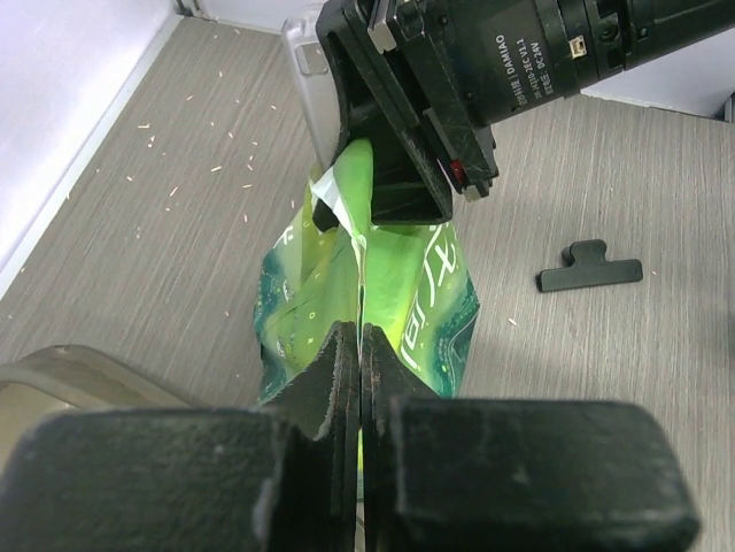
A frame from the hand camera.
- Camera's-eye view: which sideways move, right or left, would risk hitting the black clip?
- Right.
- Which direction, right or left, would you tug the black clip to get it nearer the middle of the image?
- Left.
